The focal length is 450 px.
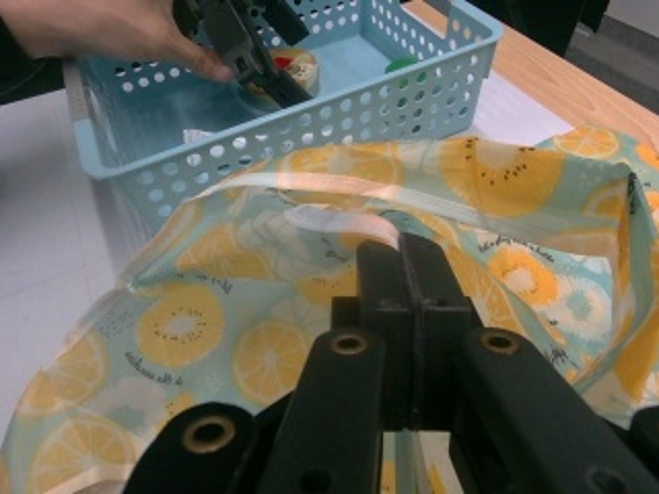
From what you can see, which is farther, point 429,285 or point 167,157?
point 167,157

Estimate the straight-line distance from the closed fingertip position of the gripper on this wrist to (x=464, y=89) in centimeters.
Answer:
27.1

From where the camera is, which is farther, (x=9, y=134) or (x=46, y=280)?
(x=9, y=134)

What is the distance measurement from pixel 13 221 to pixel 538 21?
1.381 m

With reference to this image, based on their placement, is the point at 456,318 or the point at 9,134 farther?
the point at 9,134

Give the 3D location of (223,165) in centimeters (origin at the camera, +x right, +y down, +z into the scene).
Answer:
(-6.8, -5.3, 29.3)

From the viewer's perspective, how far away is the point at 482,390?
2.44 inches

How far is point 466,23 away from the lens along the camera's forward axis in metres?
0.335

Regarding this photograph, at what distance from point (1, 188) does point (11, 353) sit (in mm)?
168

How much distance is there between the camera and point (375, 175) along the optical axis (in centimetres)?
15.7

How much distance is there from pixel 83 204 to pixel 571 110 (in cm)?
43.4

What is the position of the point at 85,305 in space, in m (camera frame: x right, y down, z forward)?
(-0.163, 0.039, 0.308)

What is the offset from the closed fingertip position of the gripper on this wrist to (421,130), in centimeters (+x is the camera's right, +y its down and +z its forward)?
(5.7, -9.8, 23.7)

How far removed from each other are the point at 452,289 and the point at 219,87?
417 mm

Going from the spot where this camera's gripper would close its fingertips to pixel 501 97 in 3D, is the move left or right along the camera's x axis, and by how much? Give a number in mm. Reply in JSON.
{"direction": "right", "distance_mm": 142}

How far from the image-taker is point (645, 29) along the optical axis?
1464mm

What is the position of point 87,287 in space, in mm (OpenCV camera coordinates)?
(-166, 28, 317)

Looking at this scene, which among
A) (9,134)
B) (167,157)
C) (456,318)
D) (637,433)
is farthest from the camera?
(9,134)

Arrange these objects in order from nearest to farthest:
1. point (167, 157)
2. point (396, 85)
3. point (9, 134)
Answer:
point (167, 157)
point (396, 85)
point (9, 134)

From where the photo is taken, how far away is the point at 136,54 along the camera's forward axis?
34.1cm

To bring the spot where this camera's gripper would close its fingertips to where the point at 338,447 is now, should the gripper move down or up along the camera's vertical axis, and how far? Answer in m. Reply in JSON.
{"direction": "down", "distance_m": 0.017}

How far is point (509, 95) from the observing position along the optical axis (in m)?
0.400

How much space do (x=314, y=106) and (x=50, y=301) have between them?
22.1 cm

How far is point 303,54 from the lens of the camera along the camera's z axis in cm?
42.2

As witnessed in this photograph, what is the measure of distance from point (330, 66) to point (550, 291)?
0.310 m

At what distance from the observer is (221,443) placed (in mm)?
58

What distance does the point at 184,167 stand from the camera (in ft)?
0.913
